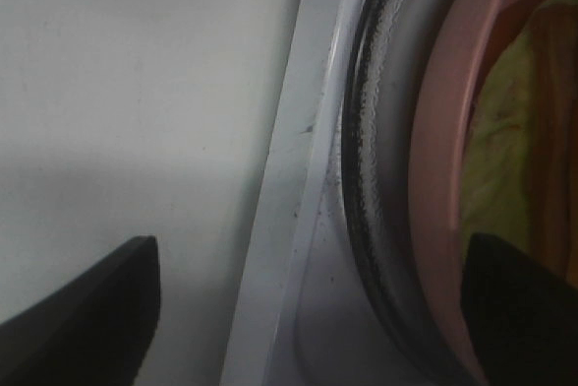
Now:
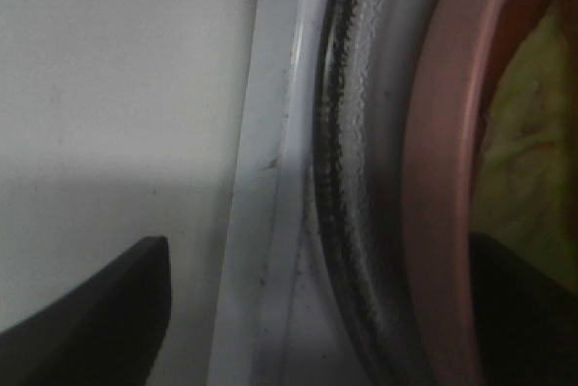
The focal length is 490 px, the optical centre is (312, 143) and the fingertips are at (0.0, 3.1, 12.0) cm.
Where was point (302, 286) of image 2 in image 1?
[321, 223]
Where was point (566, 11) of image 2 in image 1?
[535, 32]
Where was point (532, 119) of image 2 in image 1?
[506, 107]
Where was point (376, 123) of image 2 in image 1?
[385, 105]
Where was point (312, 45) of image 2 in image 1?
[345, 42]
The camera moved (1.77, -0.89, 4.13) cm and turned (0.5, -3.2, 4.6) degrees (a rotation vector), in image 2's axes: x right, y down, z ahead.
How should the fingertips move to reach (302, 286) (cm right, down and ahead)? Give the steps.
Match in image 1: (321, 223)
Lens distortion: small
Corrected for the turn = (321, 223) rotated by (-0.5, 3.2, -4.6) degrees = (355, 226)
Disparity in y = 226 - 286 = -60 px
Pixels from centre = 226 - 143 = 83 px
Depth = (focal length * move down - pixels from centre * move ahead) / disparity = (490 * (-0.89) - 83 * 4.13) / (-60) = (-436.1 - 342.79) / (-60) = -778.89 / (-60) = 13.0 cm
Right of the camera = (x - centre x) * depth / focal length = (302 - 312) * 13.0 / 490 = -0.3 cm
Down from the camera = (y - centre y) * depth / focal length = (286 - 143) * 13.0 / 490 = 3.8 cm
From the fingertips = (right, down, depth) - fingertips = (-0.3, 3.8, 13.0) - (0.0, 3.1, 12.0) = (-0.3, 0.7, 1.0) cm
Is that point where the fingertips would close? maybe
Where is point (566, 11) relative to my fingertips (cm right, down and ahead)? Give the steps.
Match in image 1: (535, 32)
Lens distortion: small
Corrected for the turn = (535, 32) rotated by (-0.5, 3.2, -4.6) degrees = (559, 14)
Disparity in x = 559 - 566 = -7 px, too small to triangulate
Depth by eye ~ 13.8 cm
Right of the camera = (x - centre x) * depth / focal length = (566 - 312) * 13.8 / 490 = 7.2 cm
Down from the camera = (y - centre y) * depth / focal length = (11 - 143) * 13.8 / 490 = -3.7 cm
From the fingertips = (right, down, depth) - fingertips = (7.2, -3.7, 13.8) - (0.0, 3.1, 12.0) = (7.2, -6.8, 1.8) cm
Is that point where the fingertips would close? no
